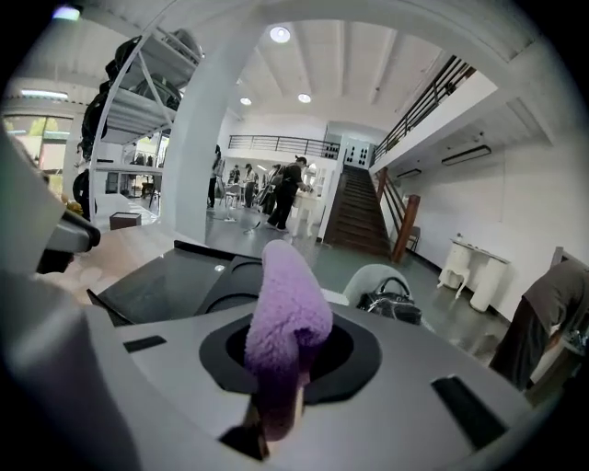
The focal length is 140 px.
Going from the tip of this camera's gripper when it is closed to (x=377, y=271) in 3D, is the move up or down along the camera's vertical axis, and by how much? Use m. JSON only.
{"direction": "down", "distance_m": 0.111}

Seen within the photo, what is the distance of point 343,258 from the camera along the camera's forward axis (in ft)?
6.378

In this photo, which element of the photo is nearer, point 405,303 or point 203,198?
point 405,303

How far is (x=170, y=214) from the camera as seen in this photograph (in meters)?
0.674

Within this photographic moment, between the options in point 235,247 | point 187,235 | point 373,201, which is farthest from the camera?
point 373,201

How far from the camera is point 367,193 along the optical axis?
363.7cm

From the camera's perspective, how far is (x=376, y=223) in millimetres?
2888

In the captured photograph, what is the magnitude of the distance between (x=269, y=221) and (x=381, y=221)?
2.526 m

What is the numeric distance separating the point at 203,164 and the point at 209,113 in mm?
325

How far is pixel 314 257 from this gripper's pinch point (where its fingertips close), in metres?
1.776

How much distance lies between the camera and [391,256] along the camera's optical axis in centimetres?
226.0

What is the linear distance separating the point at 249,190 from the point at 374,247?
3541 mm

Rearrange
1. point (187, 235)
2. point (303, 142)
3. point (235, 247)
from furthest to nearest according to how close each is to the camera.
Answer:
point (303, 142), point (235, 247), point (187, 235)

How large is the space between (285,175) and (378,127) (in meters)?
4.904

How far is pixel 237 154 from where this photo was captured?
5.509 metres

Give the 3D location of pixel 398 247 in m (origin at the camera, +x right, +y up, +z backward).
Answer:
(1.829, -0.290, -2.145)

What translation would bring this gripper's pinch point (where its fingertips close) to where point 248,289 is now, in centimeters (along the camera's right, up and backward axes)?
(-5.7, -2.7, -7.3)

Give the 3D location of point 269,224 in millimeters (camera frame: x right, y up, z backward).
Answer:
(-520, 153, -2740)

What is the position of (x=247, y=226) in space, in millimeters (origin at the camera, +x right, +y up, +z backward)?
(-893, 91, -2502)

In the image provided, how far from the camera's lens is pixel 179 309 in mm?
122

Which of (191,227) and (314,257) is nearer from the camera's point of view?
(191,227)

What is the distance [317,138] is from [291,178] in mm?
4057

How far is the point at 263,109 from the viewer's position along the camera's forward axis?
486.6 centimetres

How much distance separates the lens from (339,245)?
248.8 centimetres

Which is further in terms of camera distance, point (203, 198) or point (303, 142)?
point (303, 142)

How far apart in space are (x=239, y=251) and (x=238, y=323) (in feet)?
5.418

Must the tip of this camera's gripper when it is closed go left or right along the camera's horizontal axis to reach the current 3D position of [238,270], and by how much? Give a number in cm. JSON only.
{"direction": "left", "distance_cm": 8.6}
